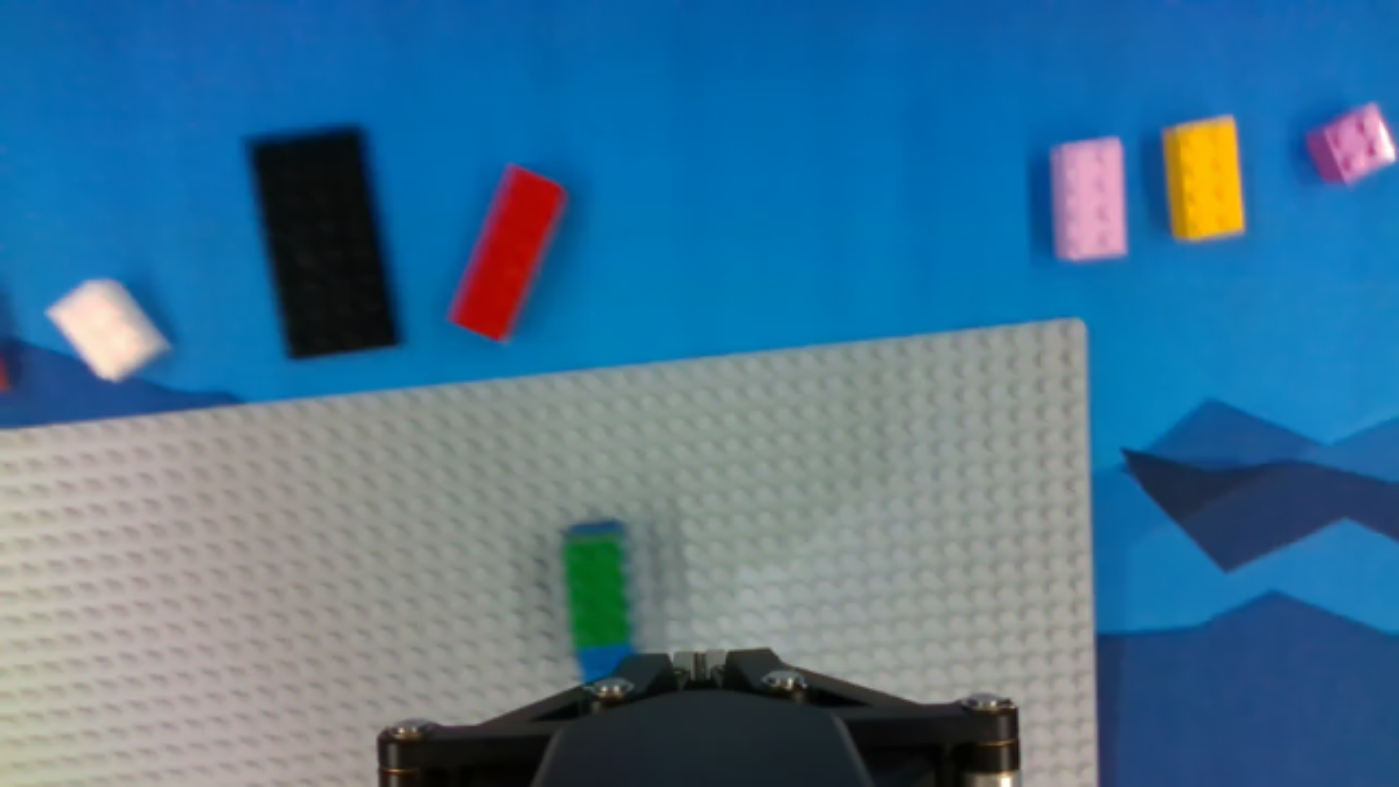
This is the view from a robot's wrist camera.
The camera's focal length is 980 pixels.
If the white Lego block located at (99, 318) is pushed straight away from the yellow Lego block located at (1203, 143), which way does the white Lego block located at (99, 318) slide in the image, left or right?
[A] right
[B] left
Answer: B
To switch this shot from landscape to portrait, suppose you rotate it a quarter turn to the right, clockwise. Would the grey baseplate then sit above or below the yellow Lego block located at (1203, 143)?
[A] below
[B] above
Answer: B
With y pointing up, when moving the mouse from the grey baseplate to the white Lego block located at (99, 318), is the vertical offset negative or positive?
[A] positive
[B] negative
Answer: A
